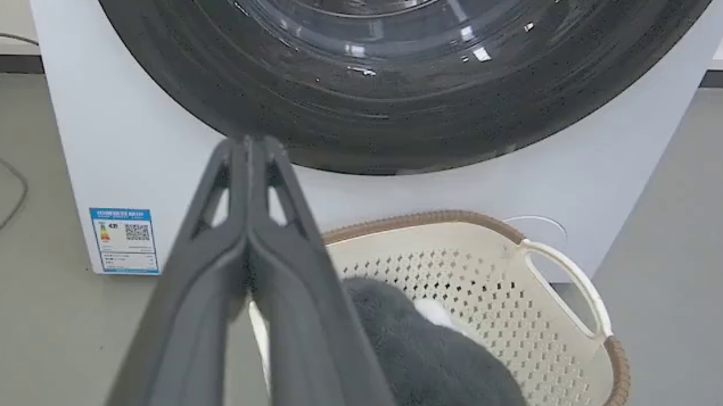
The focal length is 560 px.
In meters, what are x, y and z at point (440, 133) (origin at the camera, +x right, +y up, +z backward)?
(0.067, 0.062, -0.516)

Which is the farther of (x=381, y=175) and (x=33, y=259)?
(x=33, y=259)

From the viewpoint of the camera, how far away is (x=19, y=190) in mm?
778

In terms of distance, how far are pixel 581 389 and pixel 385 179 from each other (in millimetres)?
251

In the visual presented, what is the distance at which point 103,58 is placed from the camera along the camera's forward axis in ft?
1.492

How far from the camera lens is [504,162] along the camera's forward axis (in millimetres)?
595

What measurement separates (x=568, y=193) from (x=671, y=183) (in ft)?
1.381

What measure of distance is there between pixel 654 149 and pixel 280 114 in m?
0.378

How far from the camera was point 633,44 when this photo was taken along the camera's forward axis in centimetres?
47.1

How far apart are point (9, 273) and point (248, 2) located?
497 millimetres

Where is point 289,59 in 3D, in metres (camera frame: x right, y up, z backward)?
(-0.063, 0.124, -0.474)

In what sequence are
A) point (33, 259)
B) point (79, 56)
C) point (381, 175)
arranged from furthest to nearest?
point (33, 259) > point (381, 175) > point (79, 56)

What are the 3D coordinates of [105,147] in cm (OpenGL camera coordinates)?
(-25.5, 5.2, -52.3)

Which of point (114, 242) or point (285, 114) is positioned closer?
point (285, 114)

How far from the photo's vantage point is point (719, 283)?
32.21 inches

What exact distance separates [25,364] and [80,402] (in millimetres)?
84

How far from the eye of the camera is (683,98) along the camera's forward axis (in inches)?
22.24

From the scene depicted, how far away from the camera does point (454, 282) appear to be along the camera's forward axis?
25.87 inches

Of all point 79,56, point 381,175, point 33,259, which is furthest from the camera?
point 33,259

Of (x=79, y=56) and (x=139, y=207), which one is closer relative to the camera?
(x=79, y=56)

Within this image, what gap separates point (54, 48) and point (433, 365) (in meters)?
0.432

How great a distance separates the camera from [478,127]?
51.4cm

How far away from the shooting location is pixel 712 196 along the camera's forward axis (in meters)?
0.950
